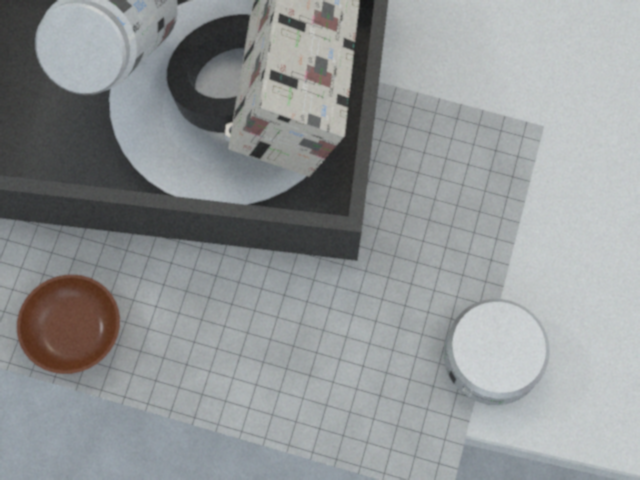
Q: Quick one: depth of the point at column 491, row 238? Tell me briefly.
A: About 42.5 inches from the camera.
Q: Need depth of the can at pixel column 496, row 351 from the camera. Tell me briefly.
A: Depth: 39.8 inches.
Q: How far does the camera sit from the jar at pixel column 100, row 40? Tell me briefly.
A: I'd say 37.4 inches.
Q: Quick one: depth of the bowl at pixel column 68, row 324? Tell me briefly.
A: Around 41.1 inches.
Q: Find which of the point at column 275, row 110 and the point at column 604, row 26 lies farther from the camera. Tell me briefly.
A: The point at column 604, row 26 lies farther out.
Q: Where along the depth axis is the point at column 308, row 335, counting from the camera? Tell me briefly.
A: About 41.3 inches.
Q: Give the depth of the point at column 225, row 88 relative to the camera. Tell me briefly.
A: Estimated at 43.9 inches.
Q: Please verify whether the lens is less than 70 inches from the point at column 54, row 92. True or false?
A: True
